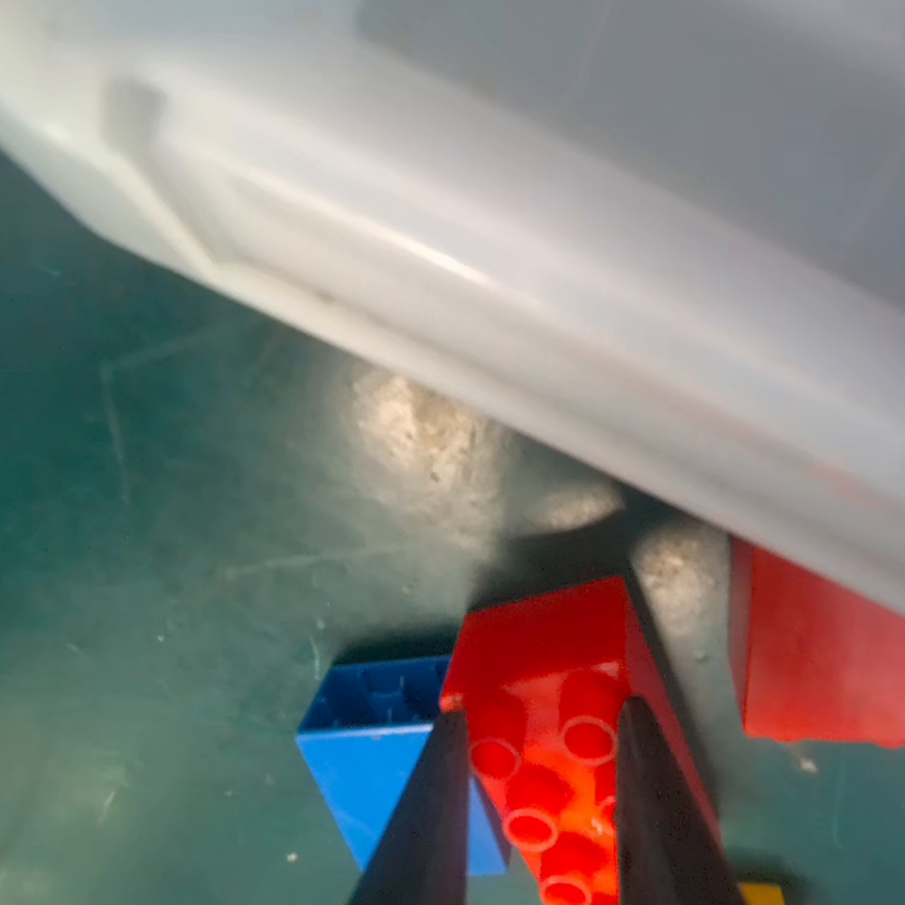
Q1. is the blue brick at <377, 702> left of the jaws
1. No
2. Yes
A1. 2.

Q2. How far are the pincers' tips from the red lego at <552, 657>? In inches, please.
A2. 0.6 inches

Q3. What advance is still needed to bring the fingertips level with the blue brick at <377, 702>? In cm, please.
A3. 1.5 centimeters

